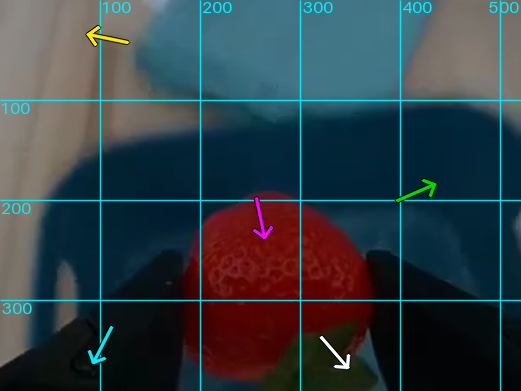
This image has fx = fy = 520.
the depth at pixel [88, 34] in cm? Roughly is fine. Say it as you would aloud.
twenty-seven centimetres
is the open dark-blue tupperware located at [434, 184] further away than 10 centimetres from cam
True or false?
true
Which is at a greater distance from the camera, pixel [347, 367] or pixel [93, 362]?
pixel [347, 367]
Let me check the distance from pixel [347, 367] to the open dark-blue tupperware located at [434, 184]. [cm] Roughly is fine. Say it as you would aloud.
twelve centimetres
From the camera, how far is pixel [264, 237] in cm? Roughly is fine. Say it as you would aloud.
ten centimetres
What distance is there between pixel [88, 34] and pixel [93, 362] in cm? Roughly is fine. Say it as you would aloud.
twenty-five centimetres
